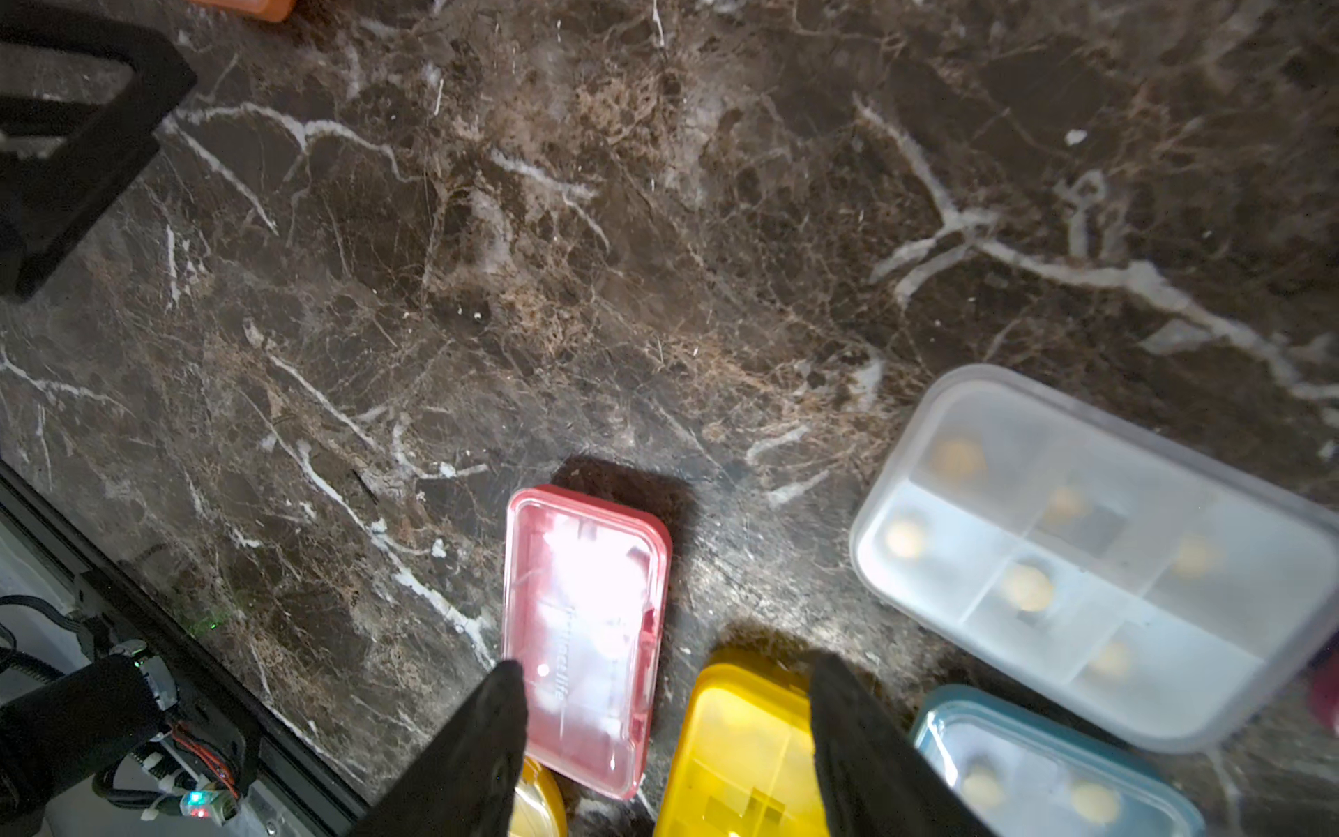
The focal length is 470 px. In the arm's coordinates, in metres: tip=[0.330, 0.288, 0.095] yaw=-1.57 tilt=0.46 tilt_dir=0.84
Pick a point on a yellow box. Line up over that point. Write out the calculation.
Yellow box: pixel (741, 789)
Where the gripper would land: (749, 528)
Offset right in the image ~ 0.003 m
Offset up in the image ~ -0.084 m
Image right, in the arm's axes = (cos(yaw), sin(yaw)) = (cos(-1.57), sin(-1.57)) = (0.001, -1.000)
Image up, in the arm's axes = (-sin(yaw), cos(yaw)) = (1.000, 0.001)
Move = offset right * image right + offset up * image up = 0.003 * (0.001, -1.000) + (-0.084) * (1.000, 0.001) = (-0.084, -0.003) m
Goal = tip + move = (0.330, 0.288) + (-0.084, -0.003) = (0.246, 0.285) m
Distance to move = sqrt((-0.084)**2 + (-0.003)**2) = 0.084 m
Already lined up (within 0.02 m)? 0.084 >= 0.02, so no
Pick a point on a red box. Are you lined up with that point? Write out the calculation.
Red box: pixel (588, 550)
Where the gripper would land: (749, 528)
Offset right in the image ~ -0.054 m
Offset up in the image ~ -0.007 m
Image right, in the arm's axes = (cos(yaw), sin(yaw)) = (cos(-1.57), sin(-1.57)) = (0.001, -1.000)
Image up, in the arm's axes = (-sin(yaw), cos(yaw)) = (1.000, 0.001)
Move = offset right * image right + offset up * image up = -0.054 * (0.001, -1.000) + (-0.007) * (1.000, 0.001) = (-0.007, 0.054) m
Goal = tip + move = (0.330, 0.288) + (-0.007, 0.054) = (0.323, 0.342) m
Distance to move = sqrt((-0.007)**2 + 0.054**2) = 0.054 m
Lined up (within 0.02 m)? 0.054 >= 0.02, so no
